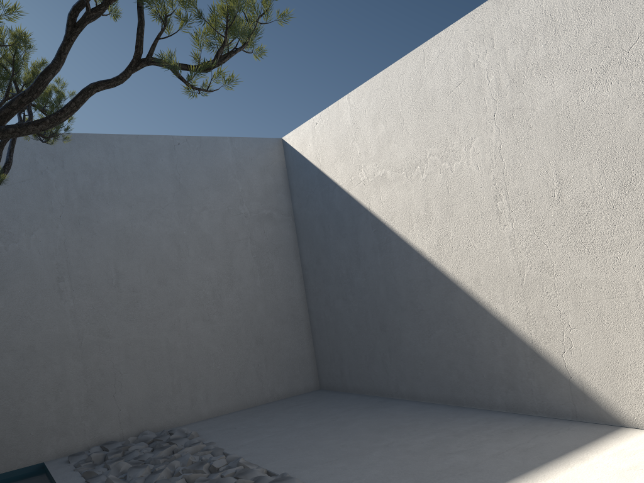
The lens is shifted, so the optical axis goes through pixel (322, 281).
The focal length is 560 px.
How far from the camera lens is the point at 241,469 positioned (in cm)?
338

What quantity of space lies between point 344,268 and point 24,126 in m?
4.04

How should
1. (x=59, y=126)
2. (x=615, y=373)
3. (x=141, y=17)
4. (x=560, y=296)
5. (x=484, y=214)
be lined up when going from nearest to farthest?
1. (x=141, y=17)
2. (x=59, y=126)
3. (x=615, y=373)
4. (x=560, y=296)
5. (x=484, y=214)

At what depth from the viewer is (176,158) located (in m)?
5.39

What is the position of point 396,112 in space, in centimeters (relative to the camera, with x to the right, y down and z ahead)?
(60, -137, 449)

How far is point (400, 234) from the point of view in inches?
182

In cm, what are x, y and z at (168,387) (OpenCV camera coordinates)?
(-142, 98, 515)

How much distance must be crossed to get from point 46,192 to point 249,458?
9.47 feet

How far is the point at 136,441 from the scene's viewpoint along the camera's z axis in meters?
4.65

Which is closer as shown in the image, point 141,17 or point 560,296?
point 141,17

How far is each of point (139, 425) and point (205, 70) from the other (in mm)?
4220

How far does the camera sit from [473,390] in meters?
4.15

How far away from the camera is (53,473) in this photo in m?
4.13

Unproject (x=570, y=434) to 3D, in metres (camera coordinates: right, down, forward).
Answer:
(1.44, 0.88, 3.22)

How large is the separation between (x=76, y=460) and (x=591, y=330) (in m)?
3.86

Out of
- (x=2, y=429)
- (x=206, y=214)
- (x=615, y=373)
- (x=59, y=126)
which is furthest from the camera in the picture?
(x=206, y=214)

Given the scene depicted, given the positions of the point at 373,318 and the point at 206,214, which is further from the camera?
the point at 206,214

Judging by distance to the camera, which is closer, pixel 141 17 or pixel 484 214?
pixel 141 17

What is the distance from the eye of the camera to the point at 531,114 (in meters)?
3.47

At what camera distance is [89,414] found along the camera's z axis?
15.6 feet

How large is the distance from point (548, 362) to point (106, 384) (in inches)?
142

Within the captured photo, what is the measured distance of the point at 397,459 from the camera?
128 inches

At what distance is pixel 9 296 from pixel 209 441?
2.02 metres
